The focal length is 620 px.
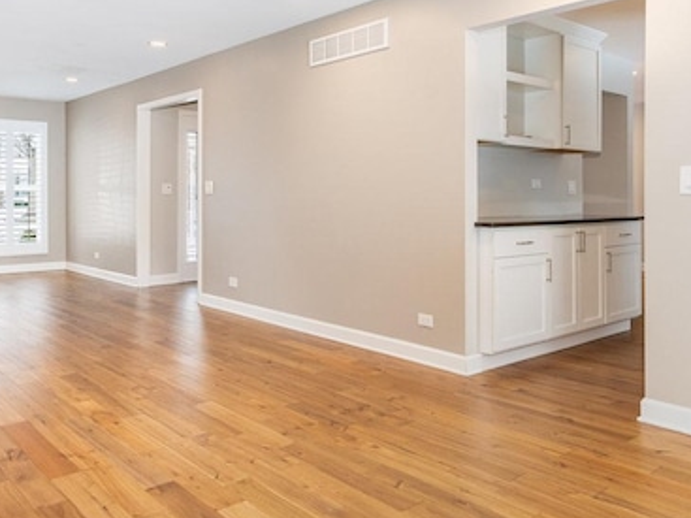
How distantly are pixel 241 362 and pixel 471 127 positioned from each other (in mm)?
2187

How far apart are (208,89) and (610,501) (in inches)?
199

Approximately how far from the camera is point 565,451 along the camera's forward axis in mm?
2993

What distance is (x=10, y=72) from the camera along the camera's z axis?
6768 mm

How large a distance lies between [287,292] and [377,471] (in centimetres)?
286

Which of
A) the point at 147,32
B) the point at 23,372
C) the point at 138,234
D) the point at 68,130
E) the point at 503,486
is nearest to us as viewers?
the point at 503,486

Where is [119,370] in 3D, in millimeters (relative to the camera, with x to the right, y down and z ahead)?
(-1490, 720, 4059)

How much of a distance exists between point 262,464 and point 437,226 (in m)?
2.07

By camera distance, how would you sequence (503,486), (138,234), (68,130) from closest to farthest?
(503,486) → (138,234) → (68,130)

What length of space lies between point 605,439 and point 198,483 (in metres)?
1.89

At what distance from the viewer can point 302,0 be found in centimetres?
444

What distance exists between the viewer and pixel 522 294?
4364 millimetres

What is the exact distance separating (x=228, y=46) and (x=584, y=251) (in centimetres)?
361

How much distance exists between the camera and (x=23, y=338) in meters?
4.88

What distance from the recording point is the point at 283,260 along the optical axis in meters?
5.43

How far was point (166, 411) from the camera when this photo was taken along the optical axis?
331 centimetres

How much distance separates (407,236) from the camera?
4.40 meters

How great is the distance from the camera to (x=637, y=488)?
264cm

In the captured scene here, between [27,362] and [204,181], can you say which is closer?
[27,362]

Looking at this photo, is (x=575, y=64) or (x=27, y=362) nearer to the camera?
(x=27, y=362)

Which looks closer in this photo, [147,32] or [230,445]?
[230,445]

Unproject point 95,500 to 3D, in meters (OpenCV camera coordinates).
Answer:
(-0.94, 0.90, 2.36)

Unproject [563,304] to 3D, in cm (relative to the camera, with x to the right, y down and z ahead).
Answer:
(155, 30, 470)
